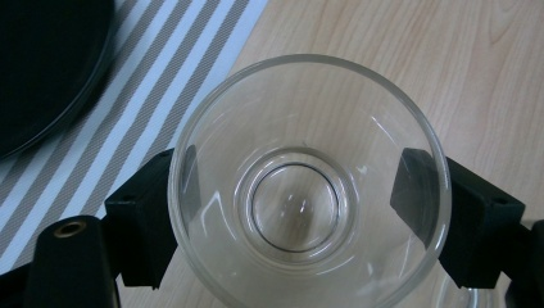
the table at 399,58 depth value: 20.6 cm.
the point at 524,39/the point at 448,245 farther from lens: The point at 524,39.
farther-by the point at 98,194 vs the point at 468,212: 12.6 cm.
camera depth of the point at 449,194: 7.3 cm.
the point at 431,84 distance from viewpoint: 19.8 cm.
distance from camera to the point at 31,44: 22.4 cm.
